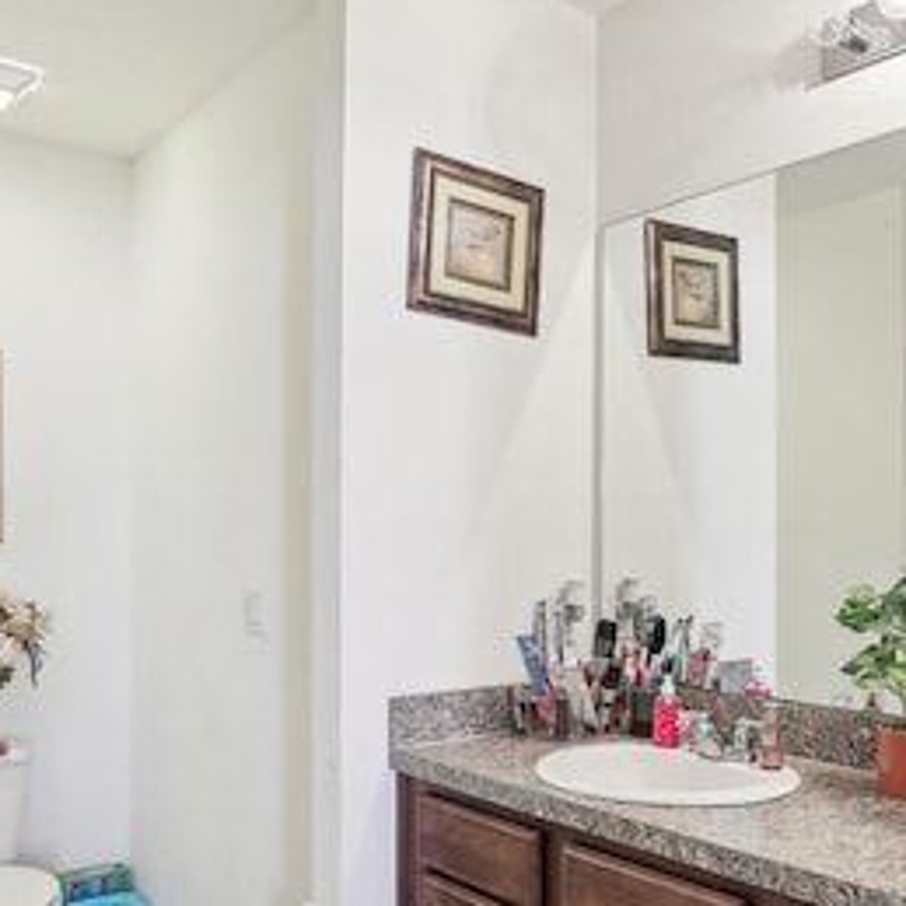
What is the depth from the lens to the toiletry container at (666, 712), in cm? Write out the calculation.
Edges: (667, 676), (666, 747)
True size across the line of sight ~ 14.8 cm
Size in the image = sqrt((667 - 666)**2 + (747 - 676)**2) = 71 px
Focal length ~ 1110 px
Depth = focal length * true size / size in the image = 1110 * 14.8 / 71 = 231.4 cm
